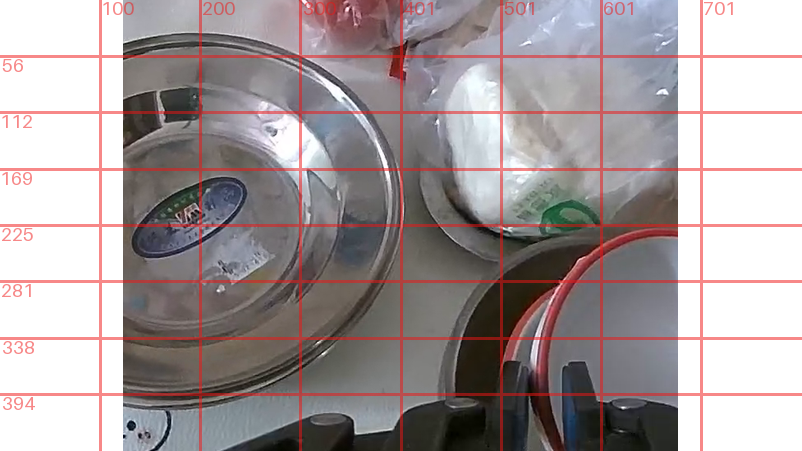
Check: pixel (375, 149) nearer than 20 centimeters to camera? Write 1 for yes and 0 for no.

0

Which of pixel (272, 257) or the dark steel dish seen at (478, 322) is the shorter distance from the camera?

dark steel dish seen at (478, 322)

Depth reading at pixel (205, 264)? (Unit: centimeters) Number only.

22.4

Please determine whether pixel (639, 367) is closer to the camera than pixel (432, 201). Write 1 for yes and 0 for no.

1

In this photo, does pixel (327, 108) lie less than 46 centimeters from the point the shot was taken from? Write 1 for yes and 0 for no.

1

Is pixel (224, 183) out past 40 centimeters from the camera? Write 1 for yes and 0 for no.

0

